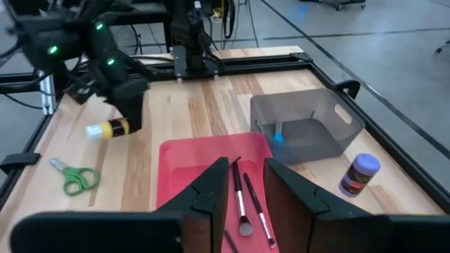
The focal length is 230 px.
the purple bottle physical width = 3.3 cm.
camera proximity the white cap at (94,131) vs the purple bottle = The purple bottle.
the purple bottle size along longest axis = 7.6 cm.
